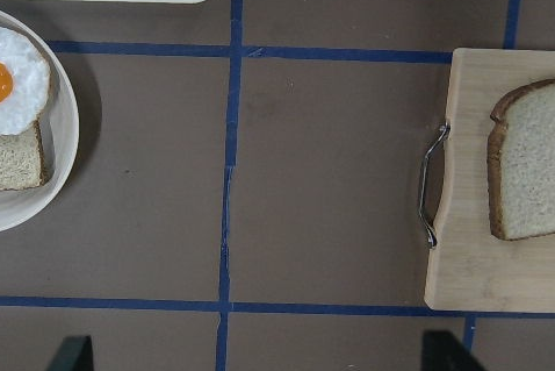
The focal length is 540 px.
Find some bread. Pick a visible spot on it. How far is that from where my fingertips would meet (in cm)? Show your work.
Where the fingertips would meet: pixel (254, 348), depth ≈ 16.0 cm
Bread: pixel (534, 141), depth ≈ 45.6 cm
Forward = object depth − fingertip depth = 45.6 − 16.0 = 29.6 cm
Right of the fingertips ≈ 25.9 cm
Down from the fingertips ≈ -6.4 cm
Distance = √(forward² + right² + down²) = √(29.6² + 25.9² + (-6.4)²) = 39.8 cm
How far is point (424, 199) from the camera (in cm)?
49.1
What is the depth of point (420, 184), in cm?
48.6
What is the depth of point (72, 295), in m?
0.51
